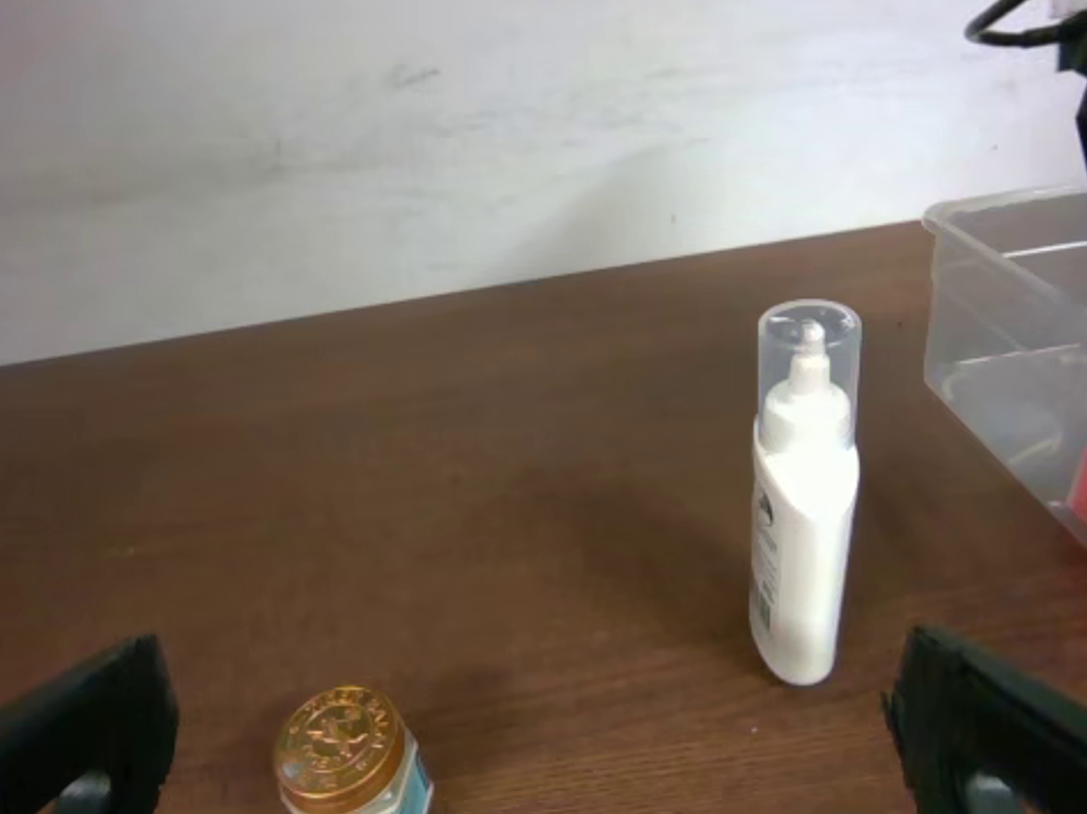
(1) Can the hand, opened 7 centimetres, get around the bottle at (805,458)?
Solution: Yes
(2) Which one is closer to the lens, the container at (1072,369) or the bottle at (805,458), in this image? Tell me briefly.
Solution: Going with the bottle.
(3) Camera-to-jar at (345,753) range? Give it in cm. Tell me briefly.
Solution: Somewhere near 22.0 centimetres.
